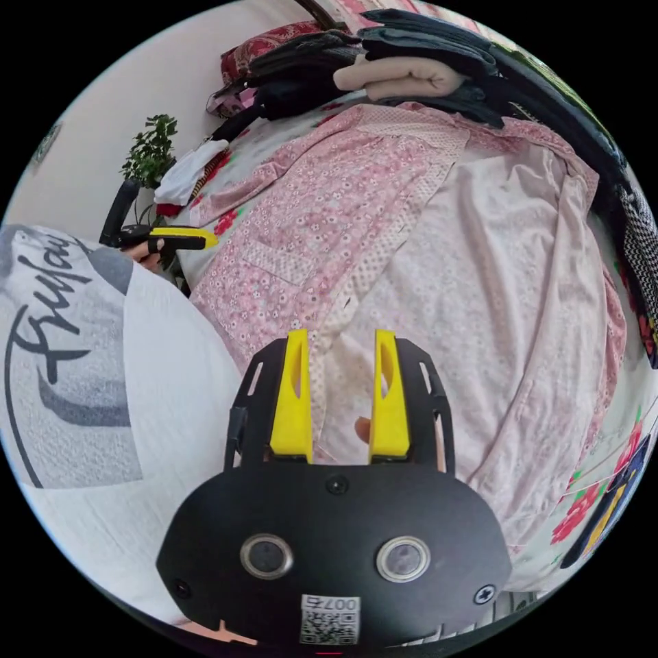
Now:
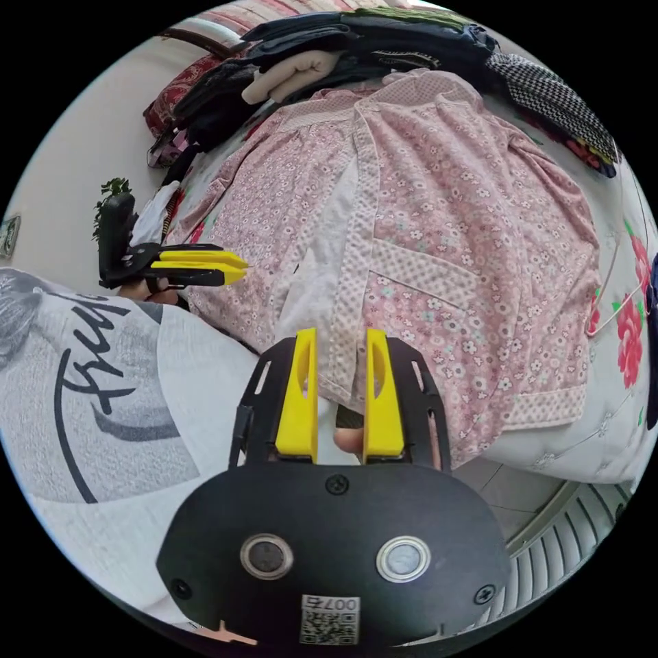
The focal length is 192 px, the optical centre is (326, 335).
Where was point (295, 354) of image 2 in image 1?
moved
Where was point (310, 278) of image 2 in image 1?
[356, 333]
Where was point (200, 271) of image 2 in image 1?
moved
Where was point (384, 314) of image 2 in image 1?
hidden
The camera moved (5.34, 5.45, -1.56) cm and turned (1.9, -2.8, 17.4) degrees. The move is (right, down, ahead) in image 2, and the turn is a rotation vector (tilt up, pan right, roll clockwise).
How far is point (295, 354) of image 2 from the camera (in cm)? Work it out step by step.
Match in image 1: it moved, so can't triangulate
Estimated depth ≈ 9.6 cm
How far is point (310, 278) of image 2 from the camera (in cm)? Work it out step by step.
Match in image 1: (356, 333)
Lens distortion: small
Corrected for the turn = (356, 333) rotated by (-1.9, 2.8, -17.4) degrees = (364, 329)
Disparity in x = 364 − 310 = 54 px
Pixels from centre = 364 − 326 = 38 px
Depth = (focal length × move right − pixels from centre × move ahead) / disparity = (192 × 5.34 − 38 × (-1.56)) / 54 = (1025.28 − (-59.28)) / 54 = 1084.56 / 54 = 20.1 cm
